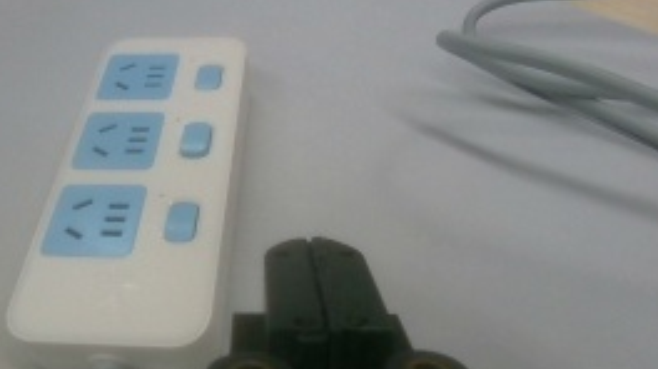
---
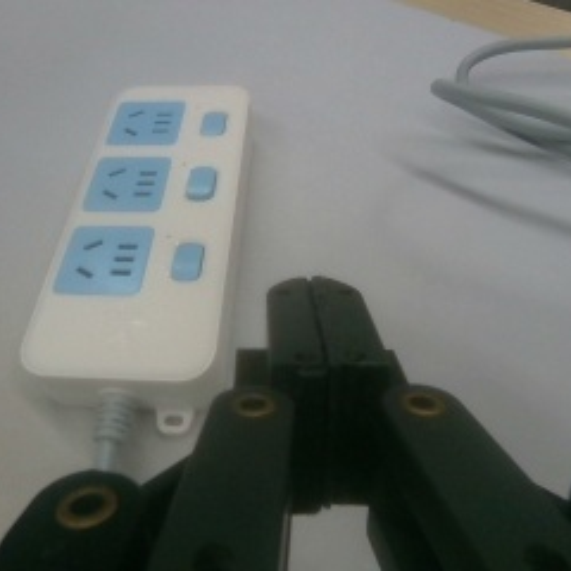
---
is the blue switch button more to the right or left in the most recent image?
Left
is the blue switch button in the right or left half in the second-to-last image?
Left
